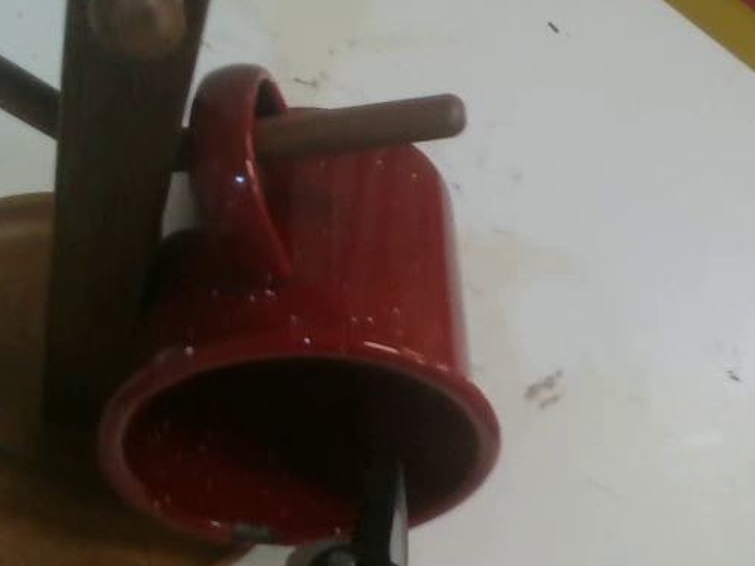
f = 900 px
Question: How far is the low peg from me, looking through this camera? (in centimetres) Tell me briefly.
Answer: The low peg has a depth from the camera of 19.6 cm.

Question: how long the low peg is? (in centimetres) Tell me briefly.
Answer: Measured end to end, the low peg is approximately 4.7 cm.

